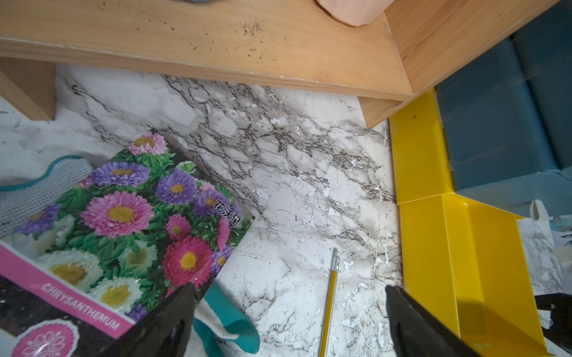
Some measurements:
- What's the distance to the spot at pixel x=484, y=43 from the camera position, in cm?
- 18.6 cm
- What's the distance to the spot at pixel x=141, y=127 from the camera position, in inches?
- 7.0 in
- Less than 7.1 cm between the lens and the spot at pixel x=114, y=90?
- no
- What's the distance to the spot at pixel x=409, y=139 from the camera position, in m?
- 0.286 m
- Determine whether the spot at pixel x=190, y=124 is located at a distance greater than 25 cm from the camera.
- no
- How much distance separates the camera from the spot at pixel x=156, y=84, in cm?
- 19.3 cm
